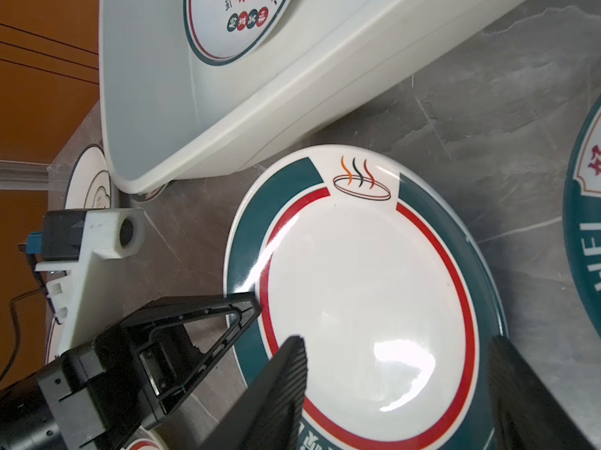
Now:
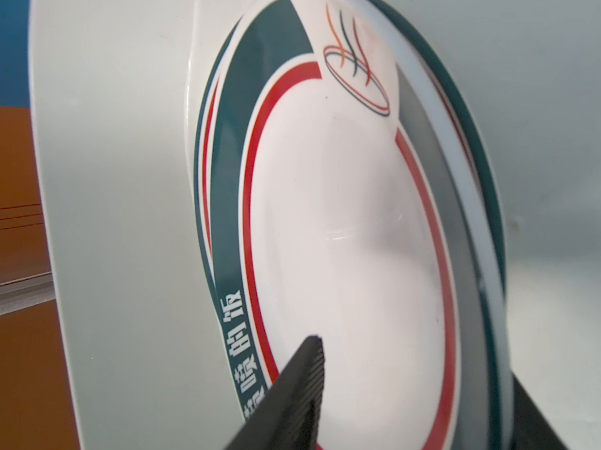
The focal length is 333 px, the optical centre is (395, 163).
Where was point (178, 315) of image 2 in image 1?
[167, 51]
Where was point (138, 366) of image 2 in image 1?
[140, 60]
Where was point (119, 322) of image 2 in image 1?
[133, 34]
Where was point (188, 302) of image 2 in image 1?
[174, 49]
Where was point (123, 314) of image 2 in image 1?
[137, 33]
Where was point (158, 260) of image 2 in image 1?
[161, 18]
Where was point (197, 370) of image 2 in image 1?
[174, 83]
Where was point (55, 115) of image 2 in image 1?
out of view
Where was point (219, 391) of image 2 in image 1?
[185, 100]
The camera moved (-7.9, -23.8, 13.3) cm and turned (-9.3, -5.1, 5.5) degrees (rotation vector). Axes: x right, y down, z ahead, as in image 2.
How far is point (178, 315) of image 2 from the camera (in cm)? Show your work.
In image 1: (167, 51)
Lens distortion: small, but non-square pixels can throw off triangulation
Depth ≈ 21.6 cm
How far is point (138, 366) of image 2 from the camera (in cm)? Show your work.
In image 1: (140, 60)
Lens distortion: small, but non-square pixels can throw off triangulation
Depth ≈ 19.7 cm
